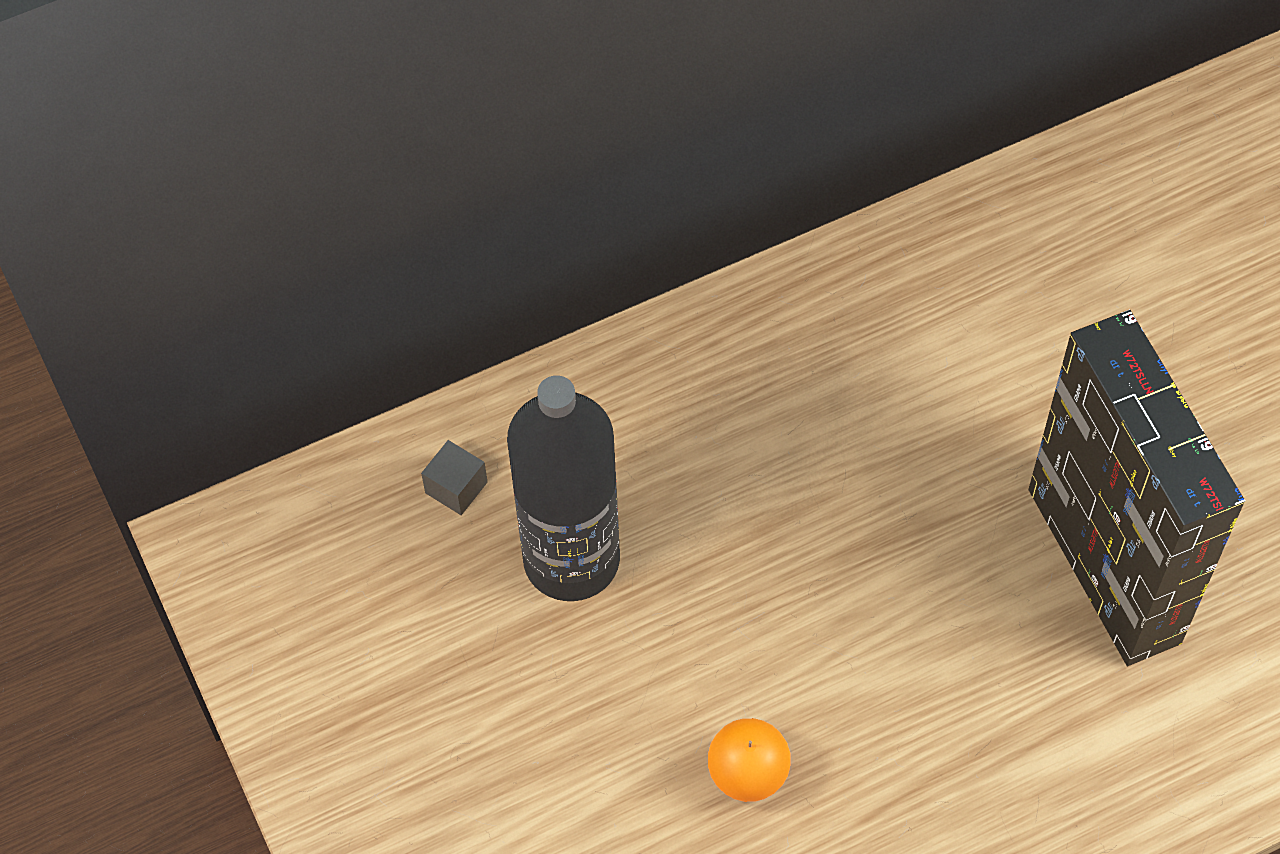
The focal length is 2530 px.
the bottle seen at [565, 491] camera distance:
2.08 m.
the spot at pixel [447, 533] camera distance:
2.30 m.
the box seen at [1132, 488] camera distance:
2.06 m.
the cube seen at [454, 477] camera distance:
2.28 m.
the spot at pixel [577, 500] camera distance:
2.09 m.
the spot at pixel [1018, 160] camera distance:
2.48 m.
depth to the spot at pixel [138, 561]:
2.64 m.
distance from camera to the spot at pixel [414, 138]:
2.24 m.
